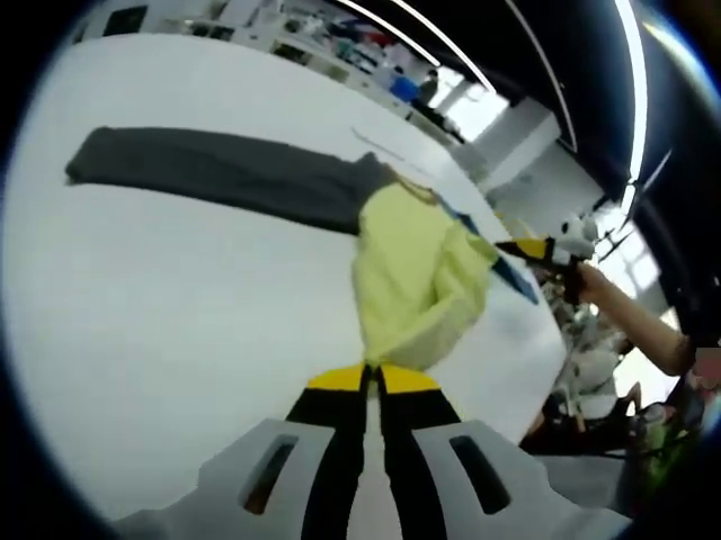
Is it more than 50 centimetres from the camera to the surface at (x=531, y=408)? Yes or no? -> no
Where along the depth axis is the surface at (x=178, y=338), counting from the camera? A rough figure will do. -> I'd say 9 centimetres.
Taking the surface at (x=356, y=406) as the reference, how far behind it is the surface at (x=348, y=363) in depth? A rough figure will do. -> by 7 centimetres
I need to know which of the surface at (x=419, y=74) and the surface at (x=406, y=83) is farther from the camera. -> It's the surface at (x=419, y=74).
